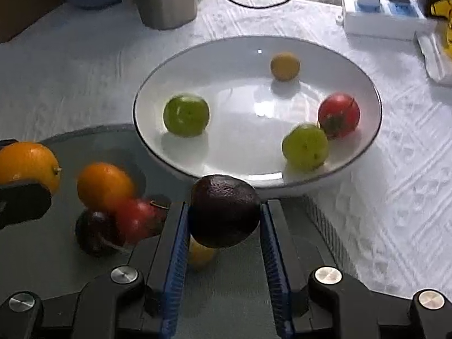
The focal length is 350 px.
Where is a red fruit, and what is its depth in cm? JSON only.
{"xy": [137, 219], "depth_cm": 17.8}
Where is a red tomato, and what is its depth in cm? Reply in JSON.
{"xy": [338, 115], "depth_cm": 21.8}
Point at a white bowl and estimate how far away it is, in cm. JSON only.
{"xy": [363, 146], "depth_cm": 19.8}
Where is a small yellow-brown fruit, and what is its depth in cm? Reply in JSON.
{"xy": [285, 66], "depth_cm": 28.4}
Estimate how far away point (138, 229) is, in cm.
17.7
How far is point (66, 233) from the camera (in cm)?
20.0
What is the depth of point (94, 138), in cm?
26.7
